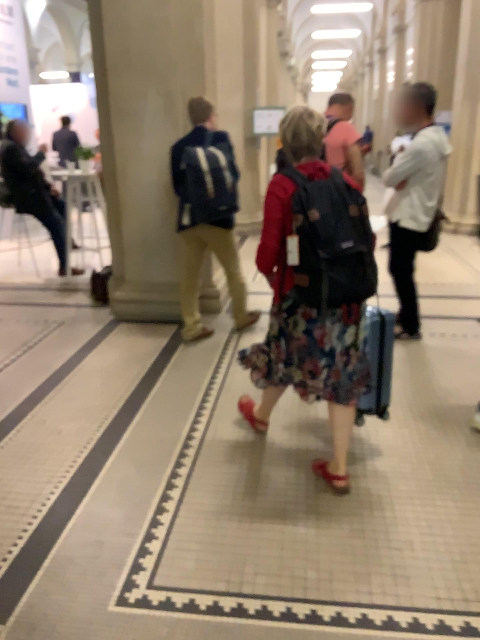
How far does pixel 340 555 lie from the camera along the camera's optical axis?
1979 millimetres

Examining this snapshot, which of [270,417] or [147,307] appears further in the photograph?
[147,307]

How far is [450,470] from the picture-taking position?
2473 mm

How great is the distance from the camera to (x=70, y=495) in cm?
232

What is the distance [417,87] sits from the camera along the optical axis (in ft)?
11.6

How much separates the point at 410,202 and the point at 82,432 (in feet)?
8.35

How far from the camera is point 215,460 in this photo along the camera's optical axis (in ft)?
8.43

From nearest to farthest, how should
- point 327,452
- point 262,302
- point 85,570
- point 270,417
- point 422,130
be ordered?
point 85,570
point 327,452
point 270,417
point 422,130
point 262,302

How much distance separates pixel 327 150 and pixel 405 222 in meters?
0.75

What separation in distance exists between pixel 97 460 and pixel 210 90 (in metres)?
3.19

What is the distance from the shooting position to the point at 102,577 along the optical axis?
74.3 inches

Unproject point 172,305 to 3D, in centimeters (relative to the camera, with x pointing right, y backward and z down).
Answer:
(-57, -447, -11)

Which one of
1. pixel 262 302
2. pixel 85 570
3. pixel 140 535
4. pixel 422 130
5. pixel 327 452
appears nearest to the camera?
pixel 85 570

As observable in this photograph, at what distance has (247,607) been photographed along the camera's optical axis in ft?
5.76

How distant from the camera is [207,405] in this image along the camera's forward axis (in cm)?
309

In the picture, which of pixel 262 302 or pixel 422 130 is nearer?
pixel 422 130

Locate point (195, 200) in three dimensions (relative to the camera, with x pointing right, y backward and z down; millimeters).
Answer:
(-309, -3631, -793)

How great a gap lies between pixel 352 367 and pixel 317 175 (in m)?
0.80

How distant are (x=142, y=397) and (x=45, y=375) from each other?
0.76 metres

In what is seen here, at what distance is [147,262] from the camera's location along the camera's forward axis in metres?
4.48

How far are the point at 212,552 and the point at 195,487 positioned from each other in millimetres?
407

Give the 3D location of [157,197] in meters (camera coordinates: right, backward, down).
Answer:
(-0.67, -4.34, -0.97)
